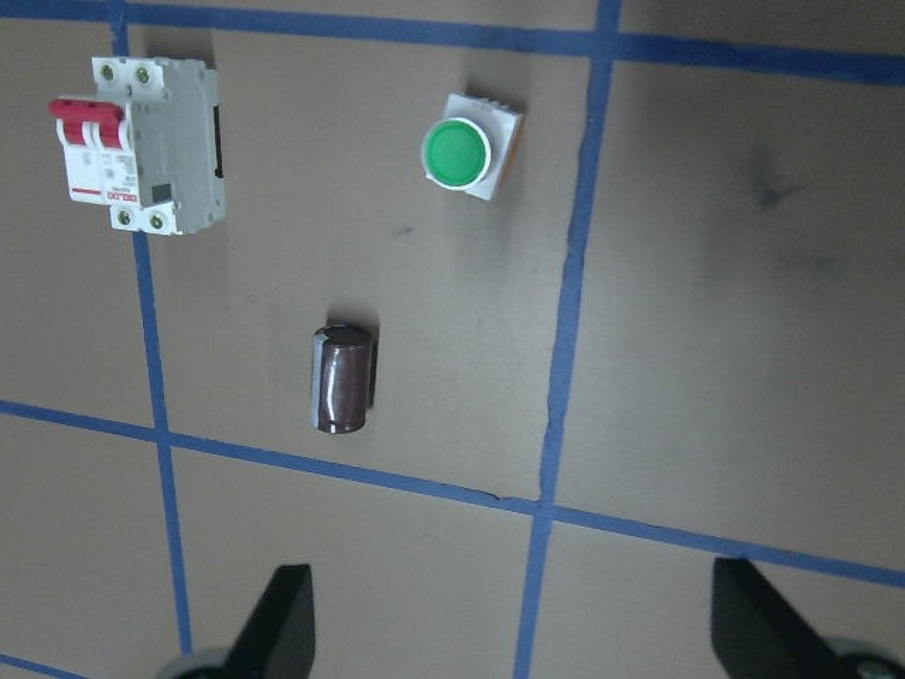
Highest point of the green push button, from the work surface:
6.1 centimetres.
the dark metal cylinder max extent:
5.6 centimetres.
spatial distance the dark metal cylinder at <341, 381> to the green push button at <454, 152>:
13.9 centimetres.
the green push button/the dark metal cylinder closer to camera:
The green push button.
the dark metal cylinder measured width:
3.0 centimetres.
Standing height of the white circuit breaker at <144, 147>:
7.2 centimetres.
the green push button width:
2.5 centimetres.
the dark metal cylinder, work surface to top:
2.8 centimetres.
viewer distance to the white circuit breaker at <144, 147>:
27.7 centimetres.
